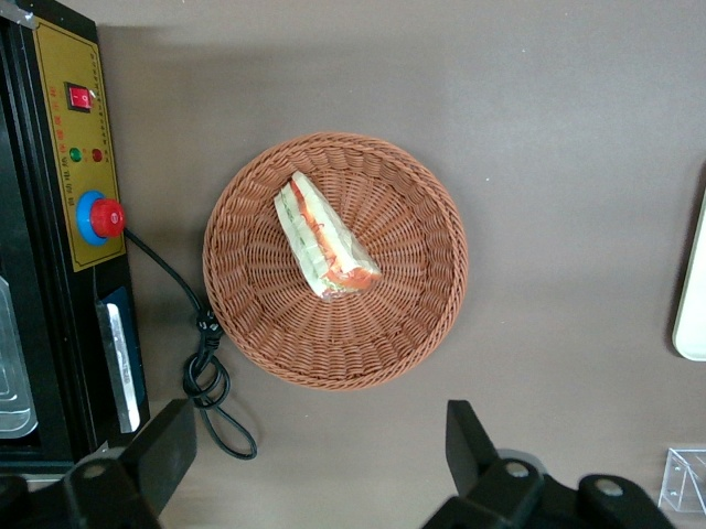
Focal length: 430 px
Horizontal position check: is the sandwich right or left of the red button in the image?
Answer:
right
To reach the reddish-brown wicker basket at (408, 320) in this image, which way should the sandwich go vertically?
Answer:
down
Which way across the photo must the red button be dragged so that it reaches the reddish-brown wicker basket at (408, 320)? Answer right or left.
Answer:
right
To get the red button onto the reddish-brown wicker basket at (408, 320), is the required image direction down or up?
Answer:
down
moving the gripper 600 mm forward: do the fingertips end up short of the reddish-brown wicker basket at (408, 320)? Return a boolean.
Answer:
false
